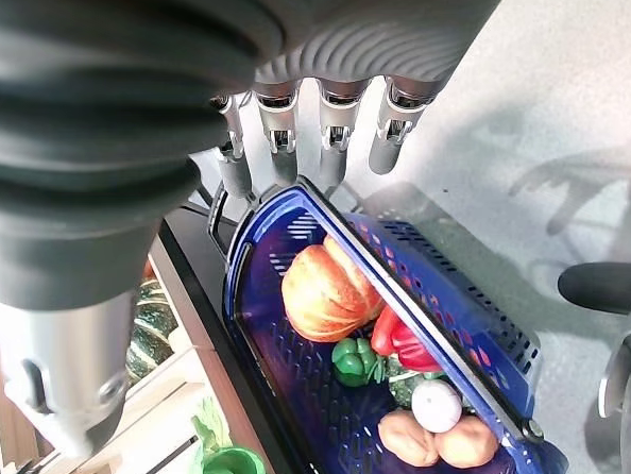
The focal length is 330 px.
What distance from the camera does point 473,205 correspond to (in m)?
0.659

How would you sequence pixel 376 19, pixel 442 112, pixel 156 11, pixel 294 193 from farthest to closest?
pixel 442 112
pixel 294 193
pixel 376 19
pixel 156 11

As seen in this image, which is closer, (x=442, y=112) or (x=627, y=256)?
(x=627, y=256)

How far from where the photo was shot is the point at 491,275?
63.5cm

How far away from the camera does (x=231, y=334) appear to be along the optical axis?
1.864 feet

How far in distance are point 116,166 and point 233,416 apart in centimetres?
48.0

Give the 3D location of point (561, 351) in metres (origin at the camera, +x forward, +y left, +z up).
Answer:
(0.566, -0.408, -0.191)

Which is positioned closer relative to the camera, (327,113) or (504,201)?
(327,113)

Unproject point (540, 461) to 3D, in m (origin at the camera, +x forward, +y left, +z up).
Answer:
(0.266, -0.180, -0.180)

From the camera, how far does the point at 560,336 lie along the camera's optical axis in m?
0.568

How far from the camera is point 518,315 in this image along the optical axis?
1.990ft

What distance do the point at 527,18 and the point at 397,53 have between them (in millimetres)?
694

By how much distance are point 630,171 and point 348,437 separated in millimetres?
582

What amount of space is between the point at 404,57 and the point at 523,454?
12.52 inches

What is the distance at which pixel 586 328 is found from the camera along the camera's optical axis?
0.547m

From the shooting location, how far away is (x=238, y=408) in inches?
18.32

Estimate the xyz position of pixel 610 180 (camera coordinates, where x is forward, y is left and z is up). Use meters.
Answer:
(0.537, -0.447, 0.085)

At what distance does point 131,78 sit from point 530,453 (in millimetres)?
354

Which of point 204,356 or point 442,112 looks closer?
point 204,356

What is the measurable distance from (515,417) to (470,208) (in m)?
0.453

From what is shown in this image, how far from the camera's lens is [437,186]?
70.5 centimetres

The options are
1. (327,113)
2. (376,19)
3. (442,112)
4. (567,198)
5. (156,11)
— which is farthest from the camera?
(442,112)

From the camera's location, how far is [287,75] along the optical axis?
9.6cm
